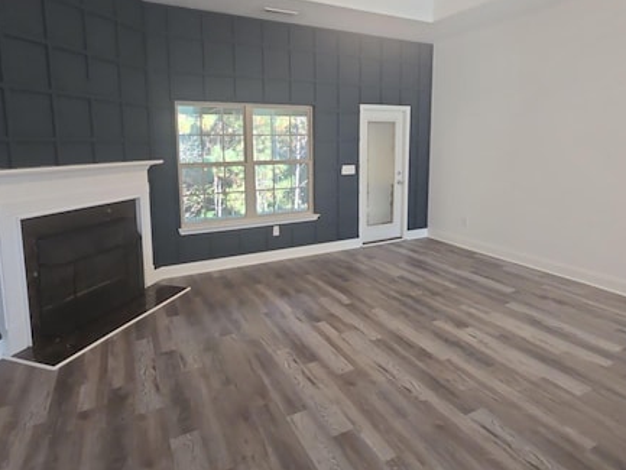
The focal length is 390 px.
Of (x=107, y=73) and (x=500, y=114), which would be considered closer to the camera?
(x=107, y=73)

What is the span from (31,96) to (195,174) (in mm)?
1814

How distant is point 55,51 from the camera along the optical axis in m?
2.98

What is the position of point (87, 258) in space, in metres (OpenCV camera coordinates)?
(-1.90, 0.18, 3.35)

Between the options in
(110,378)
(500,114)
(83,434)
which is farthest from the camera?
(500,114)

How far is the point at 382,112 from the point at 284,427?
171 inches

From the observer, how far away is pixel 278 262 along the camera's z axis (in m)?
4.98

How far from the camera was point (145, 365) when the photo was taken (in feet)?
9.09

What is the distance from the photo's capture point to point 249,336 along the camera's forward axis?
3158 mm

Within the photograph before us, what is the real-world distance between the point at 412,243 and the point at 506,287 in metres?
1.80

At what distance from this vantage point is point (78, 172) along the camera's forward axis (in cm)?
315

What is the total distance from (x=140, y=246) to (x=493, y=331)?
10.9 feet

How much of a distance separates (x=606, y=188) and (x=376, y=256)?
258cm

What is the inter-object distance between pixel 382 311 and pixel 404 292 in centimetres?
51

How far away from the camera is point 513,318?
3370 millimetres

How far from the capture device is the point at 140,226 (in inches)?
155

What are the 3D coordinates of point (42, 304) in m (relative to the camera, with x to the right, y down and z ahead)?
(-2.05, 0.51, 3.06)

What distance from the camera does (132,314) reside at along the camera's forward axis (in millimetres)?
3518

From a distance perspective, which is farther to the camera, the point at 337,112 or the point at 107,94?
the point at 337,112

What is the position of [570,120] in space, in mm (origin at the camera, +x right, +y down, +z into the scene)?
(2745, -1228, 4003)

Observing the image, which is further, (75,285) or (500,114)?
(500,114)

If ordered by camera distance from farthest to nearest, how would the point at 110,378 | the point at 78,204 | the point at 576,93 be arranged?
1. the point at 576,93
2. the point at 78,204
3. the point at 110,378

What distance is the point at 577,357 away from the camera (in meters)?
2.78
